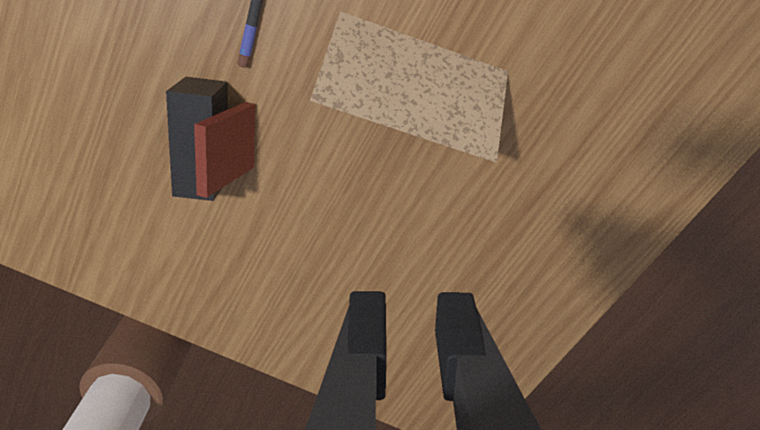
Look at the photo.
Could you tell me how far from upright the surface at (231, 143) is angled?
18 deg.
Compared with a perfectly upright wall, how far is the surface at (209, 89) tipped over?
0 deg.
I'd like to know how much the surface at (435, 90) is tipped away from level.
55 deg.
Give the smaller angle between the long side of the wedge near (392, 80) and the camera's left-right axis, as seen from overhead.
19 deg.
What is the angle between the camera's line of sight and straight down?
27 deg.
